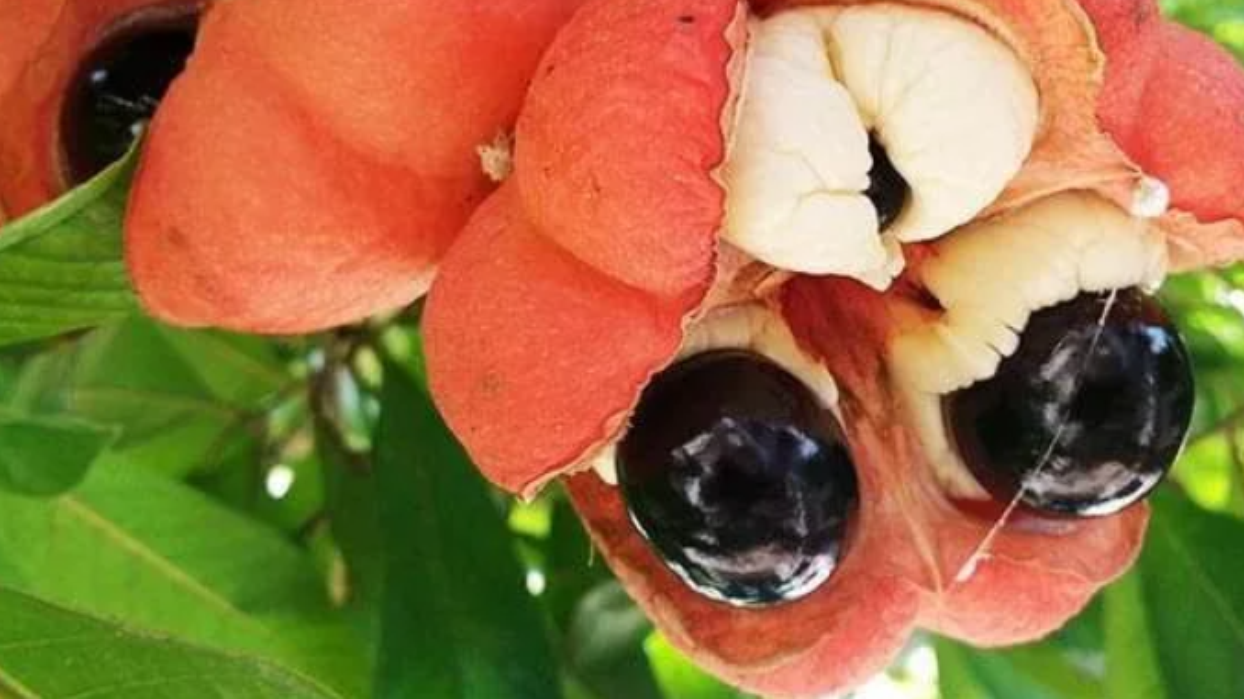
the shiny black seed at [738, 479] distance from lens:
11 inches
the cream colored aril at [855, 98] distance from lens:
10 inches
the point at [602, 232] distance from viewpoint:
10 inches
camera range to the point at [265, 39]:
11 inches
